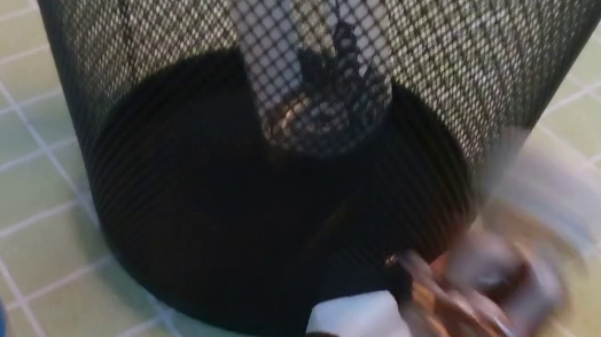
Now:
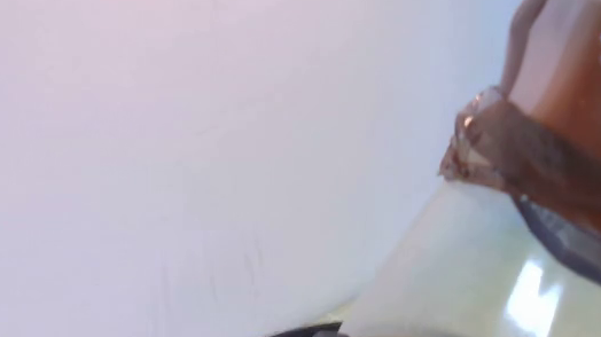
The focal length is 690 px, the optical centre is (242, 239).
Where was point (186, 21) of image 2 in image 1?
out of view
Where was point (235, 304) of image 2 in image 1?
out of view
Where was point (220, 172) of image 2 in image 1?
out of view
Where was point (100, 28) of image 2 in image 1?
out of view
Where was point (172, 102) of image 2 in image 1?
out of view
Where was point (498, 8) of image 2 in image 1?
out of view
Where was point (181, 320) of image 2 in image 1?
out of view
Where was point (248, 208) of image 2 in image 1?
out of view
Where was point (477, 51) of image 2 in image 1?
out of view
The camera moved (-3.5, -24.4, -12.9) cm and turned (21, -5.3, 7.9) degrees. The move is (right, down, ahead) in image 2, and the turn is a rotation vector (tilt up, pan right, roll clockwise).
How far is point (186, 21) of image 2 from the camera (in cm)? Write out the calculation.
Match in image 1: out of view, so can't triangulate
Estimated depth ≈ 56.8 cm
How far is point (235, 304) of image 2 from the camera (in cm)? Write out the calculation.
Match in image 1: out of view, so can't triangulate
Estimated depth ≈ 76.0 cm
